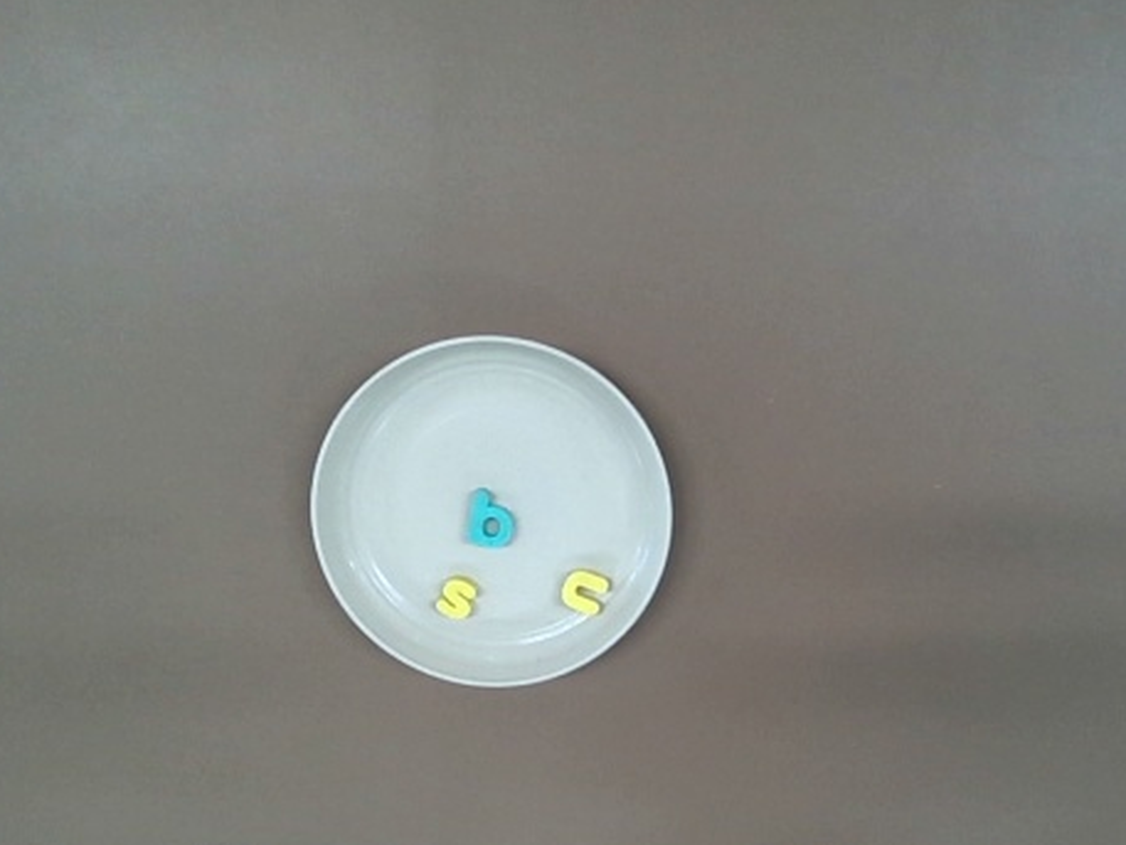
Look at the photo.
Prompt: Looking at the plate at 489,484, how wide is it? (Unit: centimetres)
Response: ~19.9 centimetres.

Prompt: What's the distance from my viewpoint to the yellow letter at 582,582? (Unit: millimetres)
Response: ~551 millimetres.

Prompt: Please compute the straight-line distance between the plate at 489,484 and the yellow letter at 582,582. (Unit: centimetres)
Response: ~7.8 centimetres.

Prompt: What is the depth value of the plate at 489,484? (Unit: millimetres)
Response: ~541 millimetres.

